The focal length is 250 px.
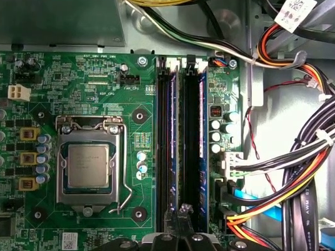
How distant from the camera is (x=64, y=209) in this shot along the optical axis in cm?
18.4

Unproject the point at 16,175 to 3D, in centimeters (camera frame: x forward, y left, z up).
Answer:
(18.2, 11.4, -3.7)

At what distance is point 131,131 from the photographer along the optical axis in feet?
0.627

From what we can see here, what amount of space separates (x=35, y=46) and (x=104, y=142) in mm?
99

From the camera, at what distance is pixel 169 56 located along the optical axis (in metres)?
0.198

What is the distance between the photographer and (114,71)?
19.3 centimetres

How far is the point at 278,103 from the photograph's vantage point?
8.65 inches

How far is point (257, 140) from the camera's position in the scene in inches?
8.42

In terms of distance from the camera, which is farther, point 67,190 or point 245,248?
point 67,190

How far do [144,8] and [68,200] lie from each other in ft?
0.500

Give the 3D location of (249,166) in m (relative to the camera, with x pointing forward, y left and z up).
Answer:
(0.163, -0.053, -0.027)

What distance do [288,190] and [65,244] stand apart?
0.525ft

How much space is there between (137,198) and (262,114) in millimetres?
128

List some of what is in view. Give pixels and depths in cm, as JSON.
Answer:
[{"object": "processor socket", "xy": [87, 171], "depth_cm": 18.1}]

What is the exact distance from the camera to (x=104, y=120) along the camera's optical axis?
0.619 feet

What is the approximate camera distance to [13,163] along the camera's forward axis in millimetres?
182

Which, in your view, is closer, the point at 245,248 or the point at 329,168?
the point at 245,248

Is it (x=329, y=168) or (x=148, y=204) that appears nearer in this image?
(x=148, y=204)
